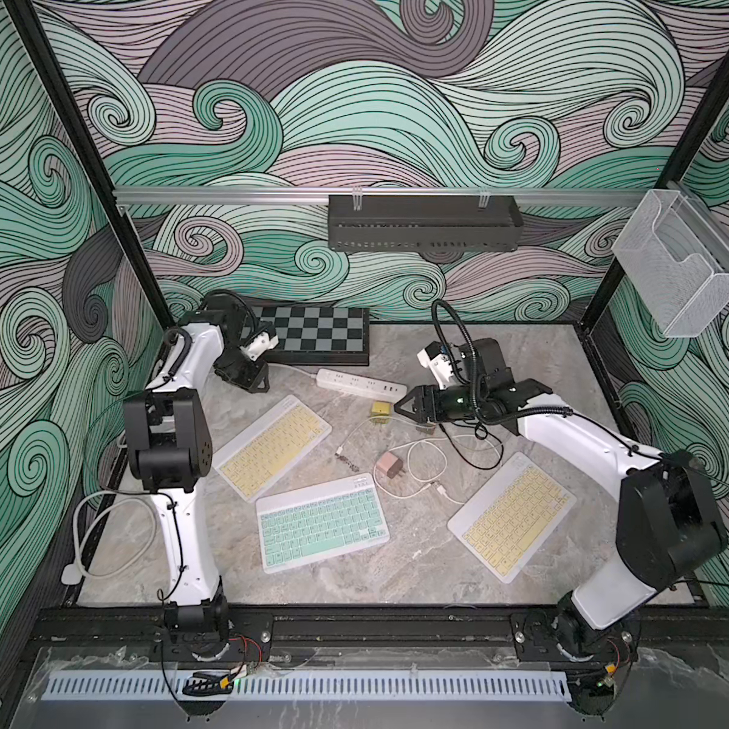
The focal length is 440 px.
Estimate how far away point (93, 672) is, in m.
0.718
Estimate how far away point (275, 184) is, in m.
0.967
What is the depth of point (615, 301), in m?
1.156
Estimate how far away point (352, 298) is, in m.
1.209
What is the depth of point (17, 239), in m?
0.734
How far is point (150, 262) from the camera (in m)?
1.128
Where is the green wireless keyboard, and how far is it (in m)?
(301, 524), 0.877 m
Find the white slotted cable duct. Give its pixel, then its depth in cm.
(61, 684), 71.3 cm
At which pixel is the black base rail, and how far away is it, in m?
(48, 634), 0.759 m
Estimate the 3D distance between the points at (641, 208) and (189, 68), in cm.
91.8
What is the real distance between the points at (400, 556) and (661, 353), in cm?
73.0
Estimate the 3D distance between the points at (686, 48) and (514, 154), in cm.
31.1
